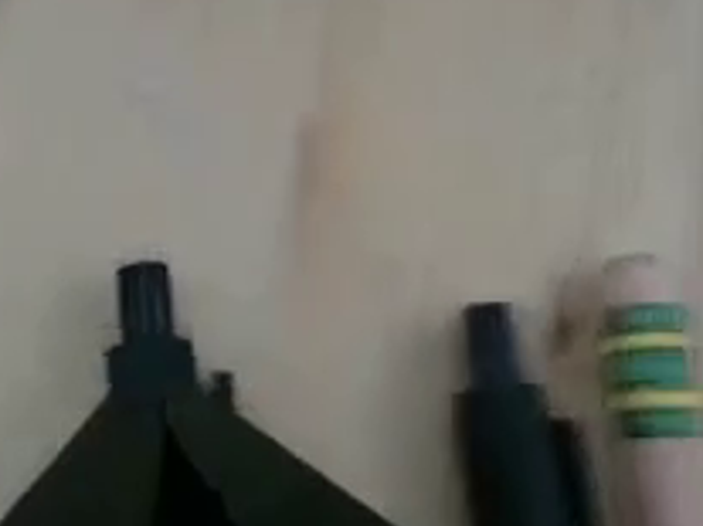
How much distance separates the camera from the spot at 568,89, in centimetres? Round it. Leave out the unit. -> 14
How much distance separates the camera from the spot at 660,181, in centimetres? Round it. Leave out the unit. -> 14
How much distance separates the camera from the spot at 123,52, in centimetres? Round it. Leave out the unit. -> 13
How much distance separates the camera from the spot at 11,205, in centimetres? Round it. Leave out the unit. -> 13
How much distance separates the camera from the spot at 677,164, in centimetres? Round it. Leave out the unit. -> 14
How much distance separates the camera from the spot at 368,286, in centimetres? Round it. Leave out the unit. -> 13
